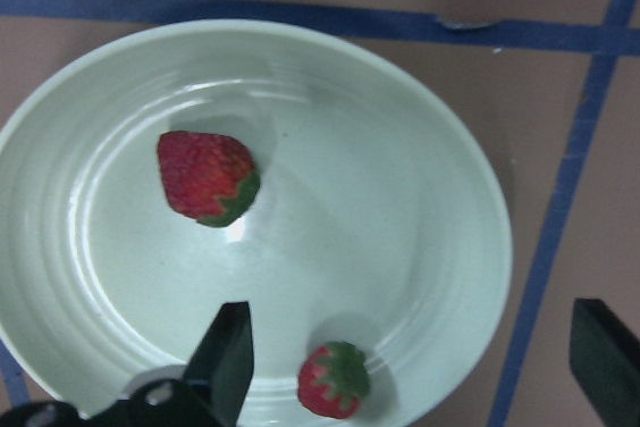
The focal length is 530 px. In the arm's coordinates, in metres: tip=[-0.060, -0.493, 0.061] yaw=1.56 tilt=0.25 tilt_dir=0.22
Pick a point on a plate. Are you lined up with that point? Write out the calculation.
Plate: pixel (371, 243)
Going straight down, the gripper lands at: (395, 217)
Error right in the image ≈ -0.010 m
Error up in the image ≈ -0.012 m
Image right, in the arm's axes = (cos(yaw), sin(yaw)) = (cos(1.56), sin(1.56)) = (0.011, 1.000)
Image up, in the arm's axes = (-sin(yaw), cos(yaw)) = (-1.000, 0.011)
Move = error right · image right + error up · image up = -0.010 · (0.011, 1.000) + (-0.012) · (-1.000, 0.011) = (0.012, -0.010) m
Goal = tip + move = (-0.060, -0.493) + (0.012, -0.010) = (-0.048, -0.503) m
Distance to move = √(0.012² + (-0.010)²) = 0.016 m
Lined up (within 0.02 m)? 0.016 < 0.02, so yes
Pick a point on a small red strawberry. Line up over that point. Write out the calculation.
Small red strawberry: pixel (210, 178)
Going straight down, the gripper lands at: (395, 217)
Error right in the image ≈ -0.063 m
Error up in the image ≈ 0.029 m
Image right, in the arm's axes = (cos(yaw), sin(yaw)) = (cos(1.56), sin(1.56)) = (0.011, 1.000)
Image up, in the arm's axes = (-sin(yaw), cos(yaw)) = (-1.000, 0.011)
Move = error right · image right + error up · image up = -0.063 · (0.011, 1.000) + 0.029 · (-1.000, 0.011) = (-0.030, -0.063) m
Goal = tip + move = (-0.060, -0.493) + (-0.030, -0.063) = (-0.090, -0.556) m
Distance to move = √((-0.030)² + (-0.063)²) = 0.070 m
Lined up before the move (within 0.02 m)? 0.070 ≥ 0.02, so no
